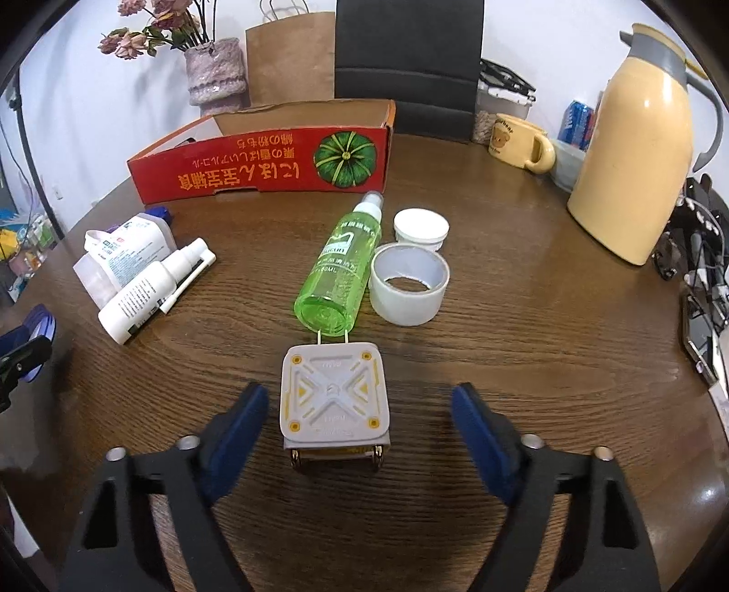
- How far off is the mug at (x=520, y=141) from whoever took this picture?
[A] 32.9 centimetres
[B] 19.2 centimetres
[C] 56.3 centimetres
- A
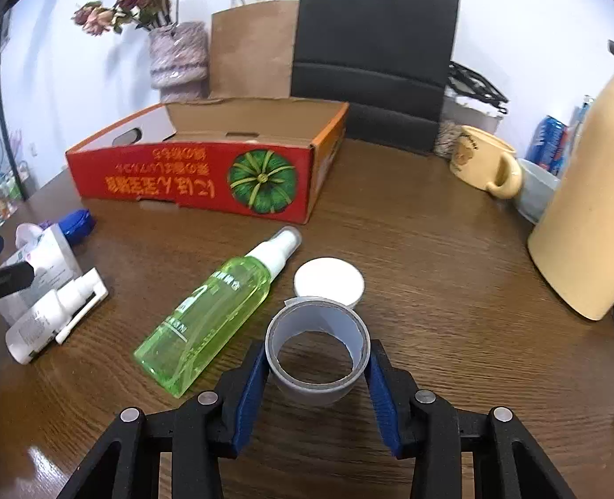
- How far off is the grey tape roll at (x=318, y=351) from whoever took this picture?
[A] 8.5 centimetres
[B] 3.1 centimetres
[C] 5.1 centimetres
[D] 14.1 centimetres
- D
